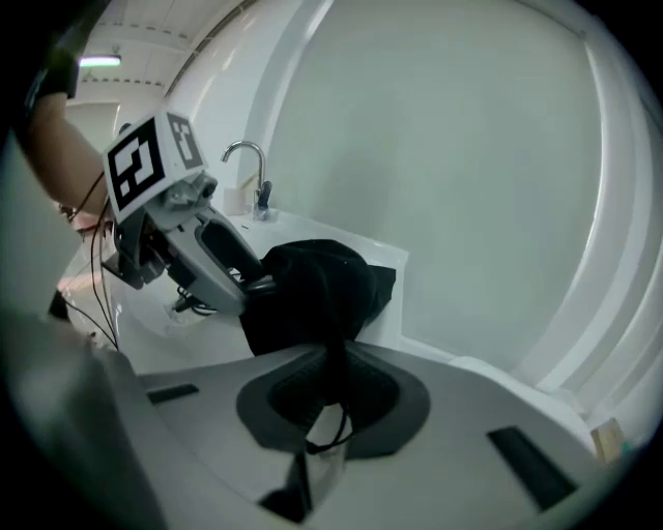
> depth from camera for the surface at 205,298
114mm.
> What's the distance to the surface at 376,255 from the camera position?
418mm.
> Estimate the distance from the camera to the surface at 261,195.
441mm.
